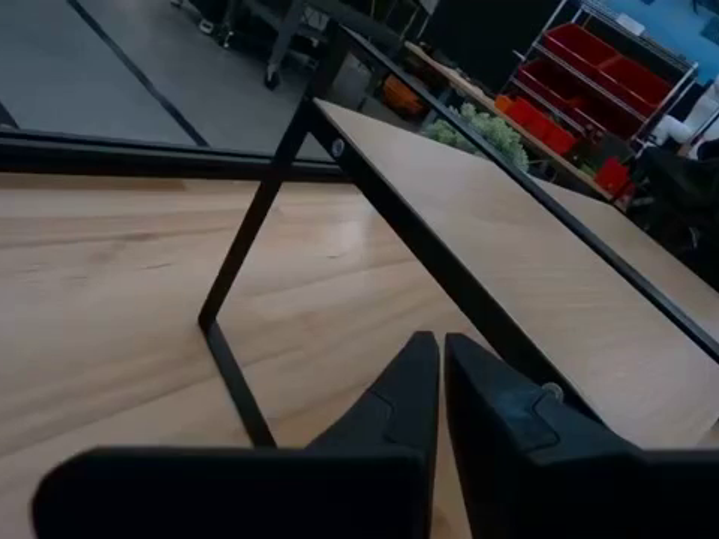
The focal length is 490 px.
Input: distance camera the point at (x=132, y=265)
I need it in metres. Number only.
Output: 0.296
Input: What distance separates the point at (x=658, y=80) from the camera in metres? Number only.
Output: 3.159
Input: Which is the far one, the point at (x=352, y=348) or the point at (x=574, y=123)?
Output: point at (x=574, y=123)
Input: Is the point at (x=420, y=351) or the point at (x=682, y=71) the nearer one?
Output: point at (x=420, y=351)
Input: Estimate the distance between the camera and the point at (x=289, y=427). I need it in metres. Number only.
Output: 0.261
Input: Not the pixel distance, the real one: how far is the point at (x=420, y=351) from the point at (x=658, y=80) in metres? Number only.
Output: 3.914
